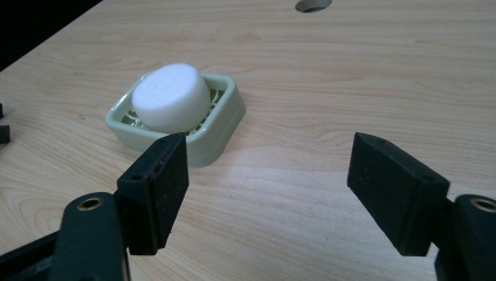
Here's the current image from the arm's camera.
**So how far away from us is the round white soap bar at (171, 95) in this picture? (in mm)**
Roughly 208mm from the viewpoint.

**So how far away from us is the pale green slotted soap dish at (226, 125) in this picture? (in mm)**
Roughly 222mm from the viewpoint.

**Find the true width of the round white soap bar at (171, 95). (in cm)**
It measures about 6.3cm.

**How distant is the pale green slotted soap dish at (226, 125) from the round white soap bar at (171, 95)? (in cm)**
roughly 5.2cm

